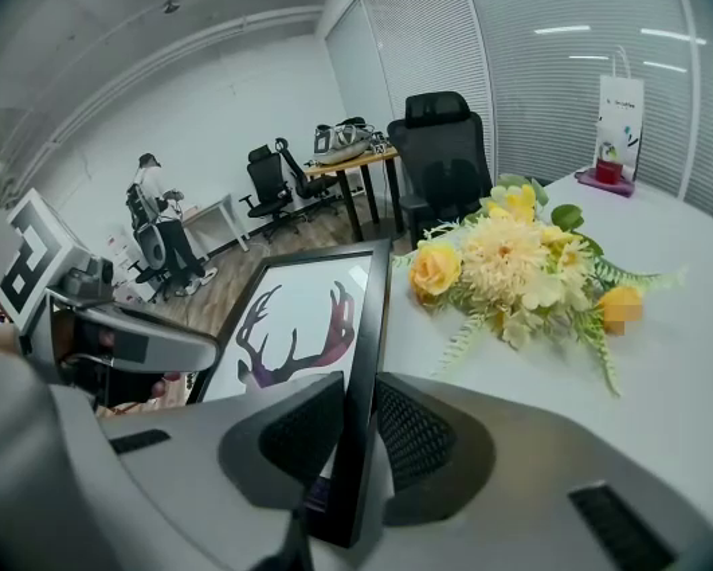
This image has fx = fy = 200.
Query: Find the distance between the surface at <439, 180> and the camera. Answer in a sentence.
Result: In this image, the depth of the surface at <439, 180> is roughly 0.91 m.
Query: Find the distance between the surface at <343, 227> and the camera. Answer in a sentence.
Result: In this image, the depth of the surface at <343, 227> is roughly 2.28 m.
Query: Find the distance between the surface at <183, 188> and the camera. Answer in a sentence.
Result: In this image, the depth of the surface at <183, 188> is roughly 2.23 m.
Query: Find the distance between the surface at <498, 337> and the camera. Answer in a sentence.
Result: In this image, the depth of the surface at <498, 337> is roughly 0.13 m.
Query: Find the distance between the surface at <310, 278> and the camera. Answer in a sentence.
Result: In this image, the depth of the surface at <310, 278> is roughly 0.16 m.
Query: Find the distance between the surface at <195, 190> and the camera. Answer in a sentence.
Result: In this image, the depth of the surface at <195, 190> is roughly 2.31 m.
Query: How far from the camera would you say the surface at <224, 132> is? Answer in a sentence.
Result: The surface at <224, 132> lies at roughly 2.07 m from the camera.
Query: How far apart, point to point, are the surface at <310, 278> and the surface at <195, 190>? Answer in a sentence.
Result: Measured point to point, the surface at <310, 278> and the surface at <195, 190> are 3.40 m apart.
